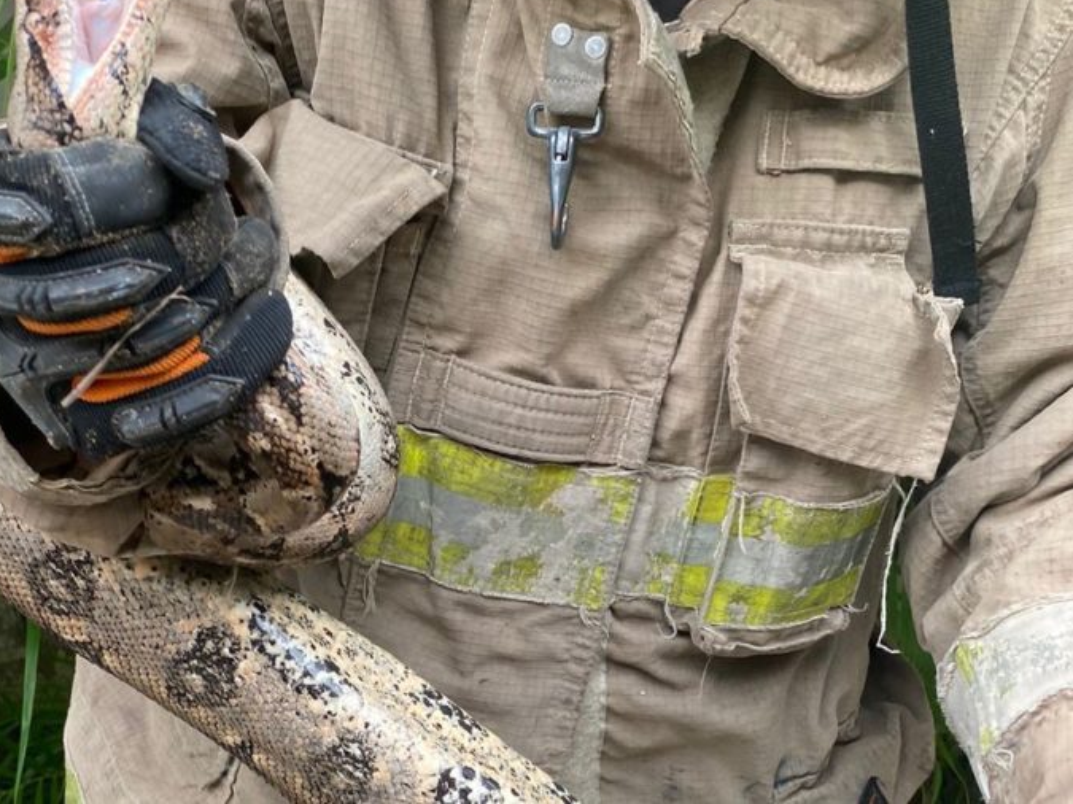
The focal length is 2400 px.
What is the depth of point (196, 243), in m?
0.934
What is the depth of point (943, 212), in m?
1.205
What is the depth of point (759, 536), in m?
1.270
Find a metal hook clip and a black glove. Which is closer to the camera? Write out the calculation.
Metal hook clip: at (560, 162), depth: about 119.4 cm
Black glove: at (113, 278), depth: about 90.5 cm
Compare the depths: 90.5 < 119.4
Answer: black glove
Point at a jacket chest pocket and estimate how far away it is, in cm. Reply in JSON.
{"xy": [821, 423], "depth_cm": 123.4}
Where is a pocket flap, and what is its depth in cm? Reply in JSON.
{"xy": [843, 358], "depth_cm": 122.5}
